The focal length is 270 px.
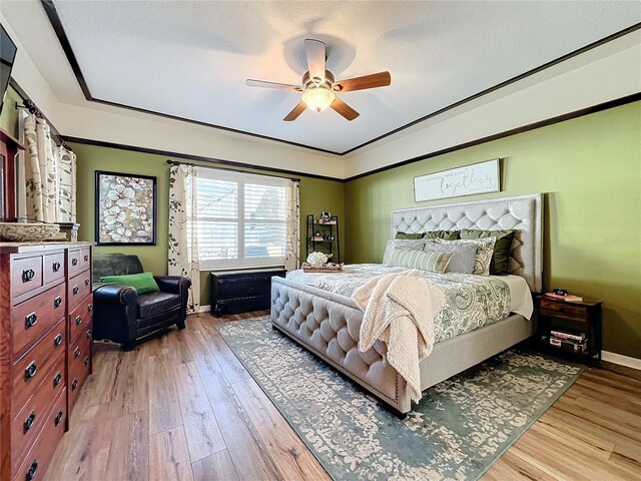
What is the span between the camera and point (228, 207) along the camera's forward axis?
15.2ft

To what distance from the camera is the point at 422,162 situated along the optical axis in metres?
4.29

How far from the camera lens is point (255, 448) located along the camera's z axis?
1.54m

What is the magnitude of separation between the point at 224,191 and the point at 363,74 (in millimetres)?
2897

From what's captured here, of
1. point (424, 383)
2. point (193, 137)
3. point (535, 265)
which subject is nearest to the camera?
point (424, 383)

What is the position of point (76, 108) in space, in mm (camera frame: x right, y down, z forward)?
(-3117, -1683, 3455)

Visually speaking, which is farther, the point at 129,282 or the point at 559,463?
the point at 129,282

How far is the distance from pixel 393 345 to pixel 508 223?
246 cm

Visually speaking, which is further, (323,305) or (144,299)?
(144,299)

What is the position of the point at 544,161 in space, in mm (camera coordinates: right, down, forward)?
(2481, -871, 2996)

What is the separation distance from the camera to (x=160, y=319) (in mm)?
3166

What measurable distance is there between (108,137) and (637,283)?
20.1 feet

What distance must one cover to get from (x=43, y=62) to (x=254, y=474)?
384cm

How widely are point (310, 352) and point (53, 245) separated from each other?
2.15 metres

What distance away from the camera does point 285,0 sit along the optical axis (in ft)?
6.22

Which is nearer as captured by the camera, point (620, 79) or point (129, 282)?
point (620, 79)

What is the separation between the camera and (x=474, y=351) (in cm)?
227

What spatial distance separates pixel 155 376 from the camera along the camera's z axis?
2330mm

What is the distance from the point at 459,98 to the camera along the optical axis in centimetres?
324

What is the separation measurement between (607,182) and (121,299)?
4.88 meters

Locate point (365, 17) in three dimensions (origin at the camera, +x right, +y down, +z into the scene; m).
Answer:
(0.33, -1.67, 2.03)

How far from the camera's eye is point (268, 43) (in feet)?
7.52

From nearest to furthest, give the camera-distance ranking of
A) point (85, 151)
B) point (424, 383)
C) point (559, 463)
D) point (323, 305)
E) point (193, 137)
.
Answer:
point (559, 463) < point (424, 383) < point (323, 305) < point (85, 151) < point (193, 137)
